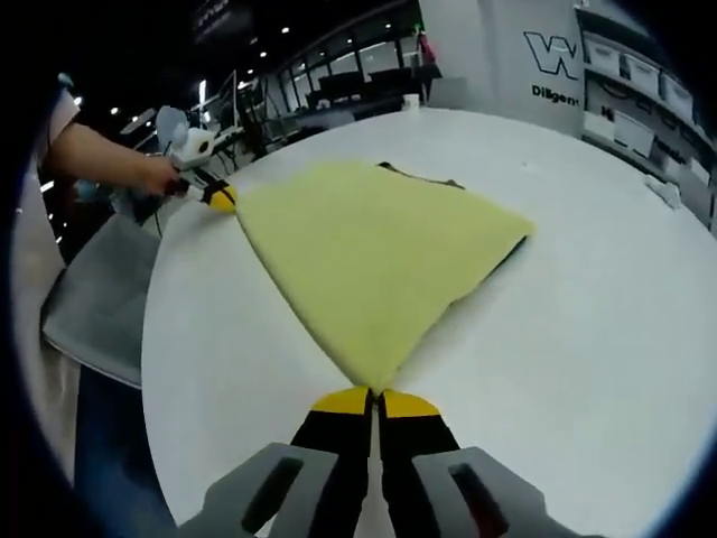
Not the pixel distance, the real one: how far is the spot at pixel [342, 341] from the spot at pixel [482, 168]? Approx. 317 mm
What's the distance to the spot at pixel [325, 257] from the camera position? Approx. 209 mm
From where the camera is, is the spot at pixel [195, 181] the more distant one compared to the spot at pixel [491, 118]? Nope
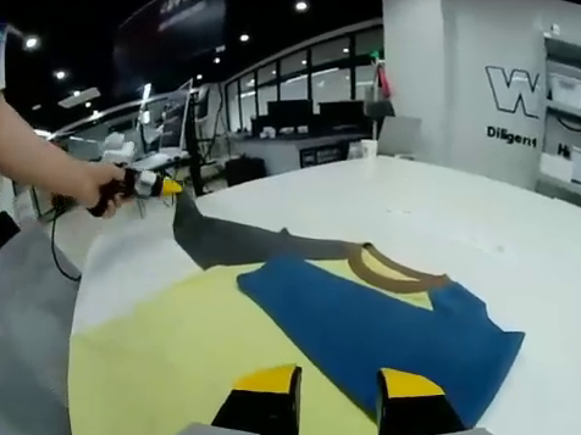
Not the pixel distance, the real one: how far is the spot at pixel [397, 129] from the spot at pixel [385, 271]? Approx. 2319 mm
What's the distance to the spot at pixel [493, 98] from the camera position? Approx. 1699 mm
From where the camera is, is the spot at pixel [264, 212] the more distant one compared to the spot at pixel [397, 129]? Nope
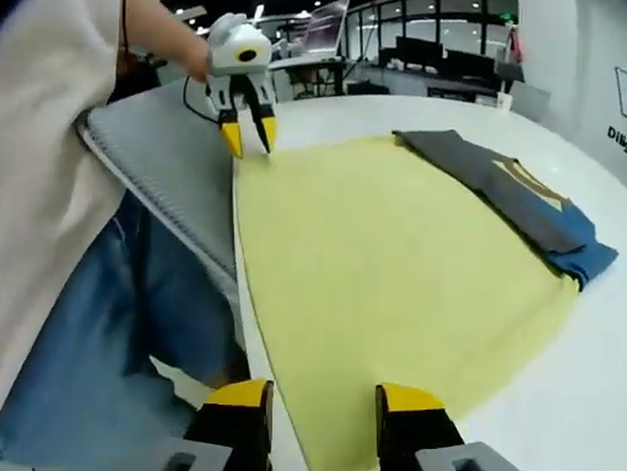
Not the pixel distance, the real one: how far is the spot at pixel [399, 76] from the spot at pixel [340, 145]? Approx. 2436 mm
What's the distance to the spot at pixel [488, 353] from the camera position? Approx. 120 mm
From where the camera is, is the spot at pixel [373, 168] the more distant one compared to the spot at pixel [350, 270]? Yep
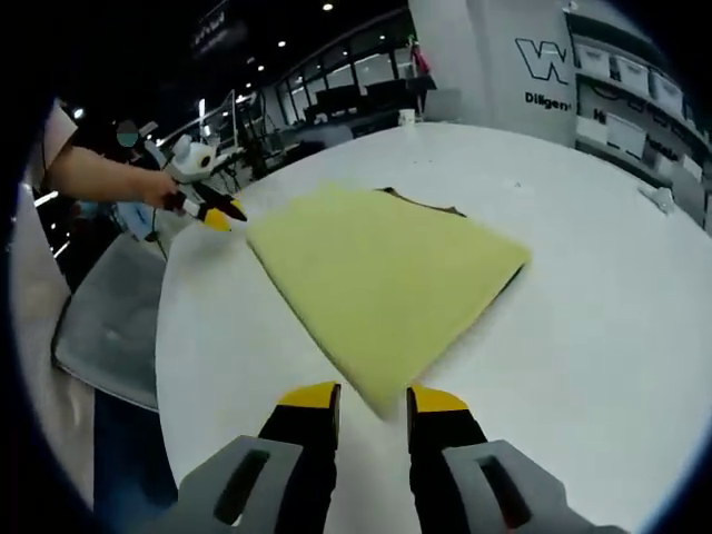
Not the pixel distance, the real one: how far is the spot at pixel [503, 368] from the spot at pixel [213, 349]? Approx. 268 mm
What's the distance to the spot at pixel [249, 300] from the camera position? Approx. 245 mm
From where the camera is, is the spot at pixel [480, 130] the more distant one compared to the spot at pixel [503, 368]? Yep
